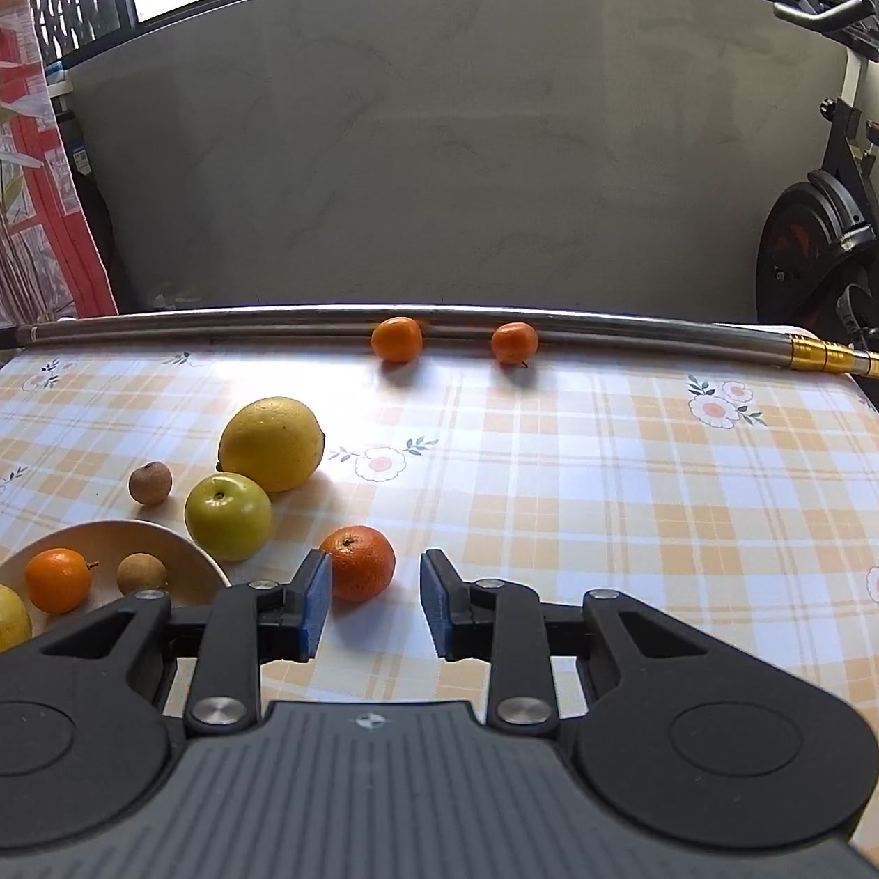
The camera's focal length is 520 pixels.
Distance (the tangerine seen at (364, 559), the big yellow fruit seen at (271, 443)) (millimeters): 86
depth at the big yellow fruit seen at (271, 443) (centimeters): 27
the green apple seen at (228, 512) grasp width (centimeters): 5
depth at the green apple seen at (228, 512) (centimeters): 25
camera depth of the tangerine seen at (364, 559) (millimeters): 227
